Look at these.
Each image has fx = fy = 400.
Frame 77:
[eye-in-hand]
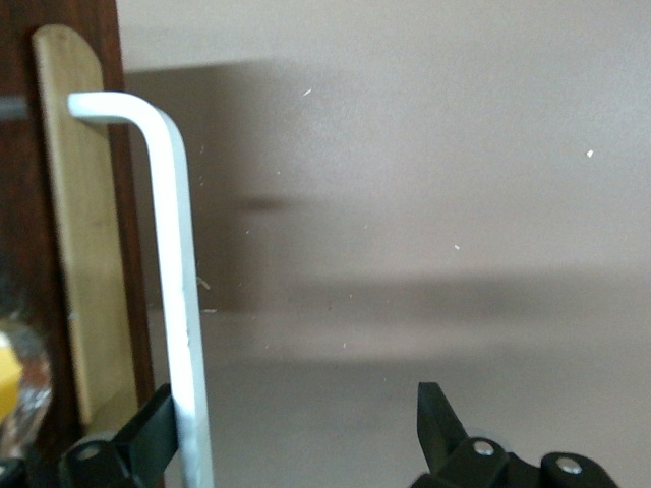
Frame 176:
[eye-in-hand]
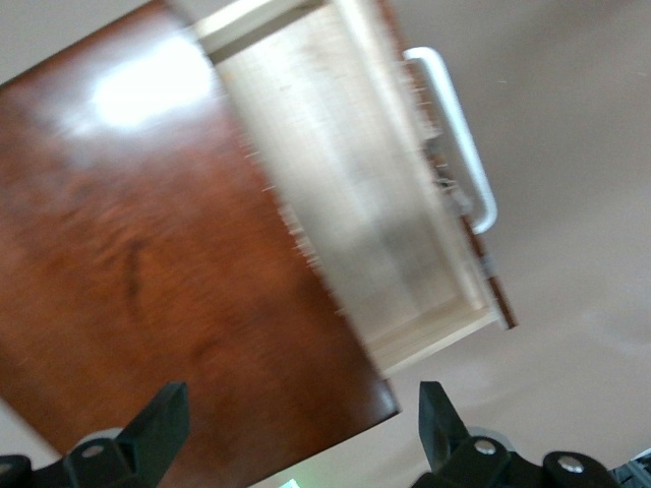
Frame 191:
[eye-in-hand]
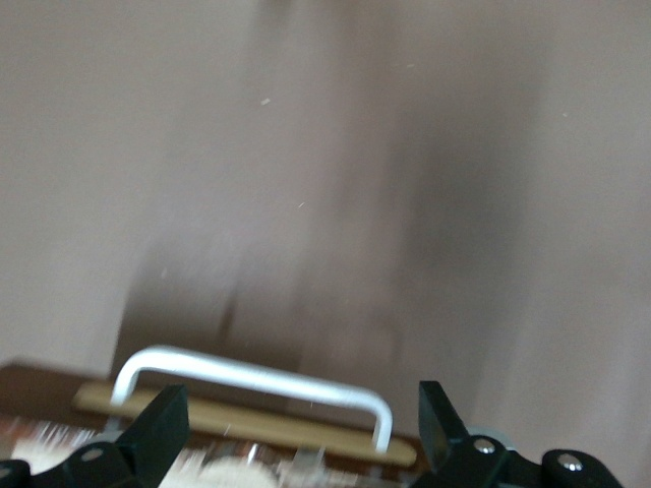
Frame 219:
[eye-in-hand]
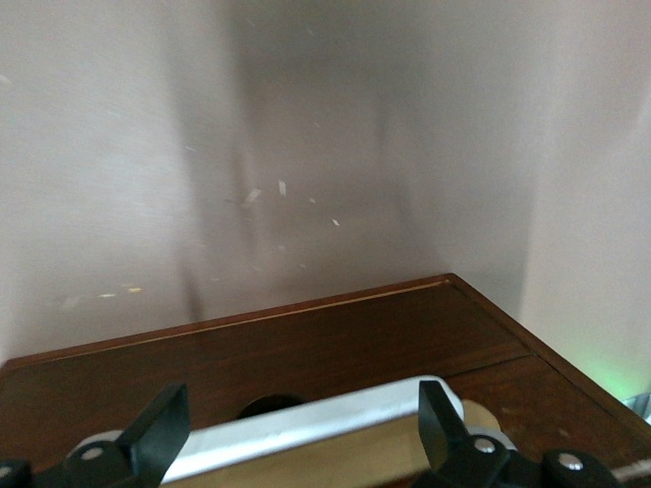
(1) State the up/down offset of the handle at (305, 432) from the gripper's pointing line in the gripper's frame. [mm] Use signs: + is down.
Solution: 26
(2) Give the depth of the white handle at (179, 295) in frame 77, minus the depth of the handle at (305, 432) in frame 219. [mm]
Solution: -53
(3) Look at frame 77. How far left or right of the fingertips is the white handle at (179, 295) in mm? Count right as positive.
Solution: -39
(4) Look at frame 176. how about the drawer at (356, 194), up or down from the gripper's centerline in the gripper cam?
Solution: up
